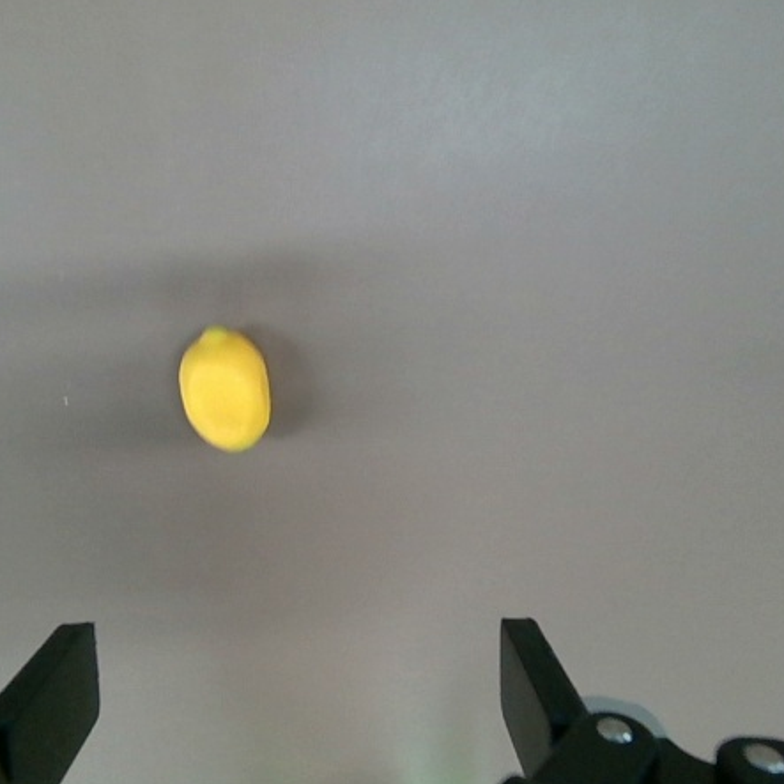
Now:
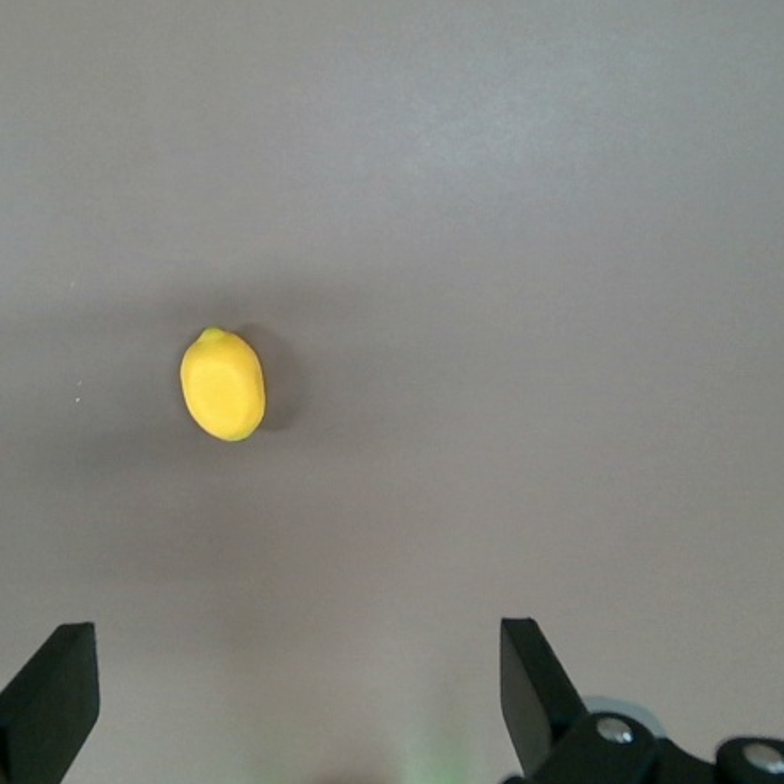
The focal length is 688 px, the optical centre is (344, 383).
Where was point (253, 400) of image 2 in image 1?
[258, 408]
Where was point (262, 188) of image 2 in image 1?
[272, 175]
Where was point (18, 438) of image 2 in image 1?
[1, 438]
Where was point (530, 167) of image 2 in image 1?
[564, 160]
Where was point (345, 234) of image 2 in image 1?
[361, 228]
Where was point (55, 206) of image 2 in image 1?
[43, 188]
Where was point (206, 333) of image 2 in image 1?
[207, 333]
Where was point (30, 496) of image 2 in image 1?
[14, 500]
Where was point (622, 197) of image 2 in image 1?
[662, 196]
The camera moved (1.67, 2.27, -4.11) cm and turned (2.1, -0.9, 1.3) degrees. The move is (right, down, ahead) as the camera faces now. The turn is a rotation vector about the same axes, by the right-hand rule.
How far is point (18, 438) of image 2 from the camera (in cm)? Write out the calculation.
Same point in image 1: (1, 438)
Lens distortion: small
Corrected for the turn = (1, 438) rotated by (-2.1, 0.9, -1.3) degrees = (15, 471)
Parallax in y = 471 − 438 = 33 px
Pixels from centre = 471 − 383 = 88 px
Depth = (focal length × move down − pixels from centre × move ahead) / parallax = (688 × 2.27 − 88 × (-4.11)) / 33 = (1561.76 − (-361.68)) / 33 = 1923.44 / 33 = 58.3 cm
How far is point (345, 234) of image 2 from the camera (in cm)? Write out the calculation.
Same point in image 1: (361, 228)
Lens distortion: small
Corrected for the turn = (361, 228) rotated by (-2.1, 0.9, -1.3) degrees = (368, 254)
Parallax in x = 368 − 345 = 23 px
Pixels from centre = 368 − 344 = 24 px
Depth = (focal length × move right − pixels from centre × move ahead) / parallax = (688 × 1.67 − 24 × (-4.11)) / 23 = (1148.96 − (-98.64)) / 23 = 1247.6 / 23 = 54.2 cm
